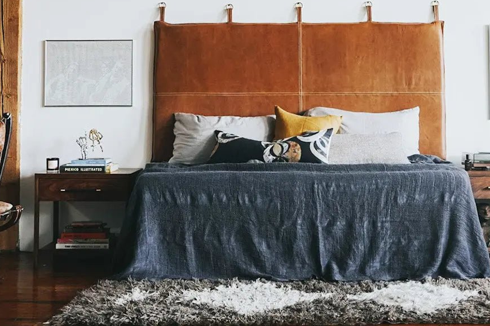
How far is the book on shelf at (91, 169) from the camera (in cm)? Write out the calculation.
Edge pixels: (59, 168), (117, 168)
Real size ≈ 33.3 cm
Size in the image = 117 − 59 = 58 px
Focal length ≈ 600 px
Distance from the camera = focal length × real size / size in the image = 600 × 33.3 / 58 = 344.5 cm
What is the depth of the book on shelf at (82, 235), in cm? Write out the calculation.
Edge pixels: (60, 235), (109, 234)
Real size ≈ 27.6 cm
Size in the image = √((109 − 60)² + (235 − 234)²) = 49 px
Distance from the camera = focal length × real size / size in the image = 600 × 27.6 / 49 = 338.0 cm
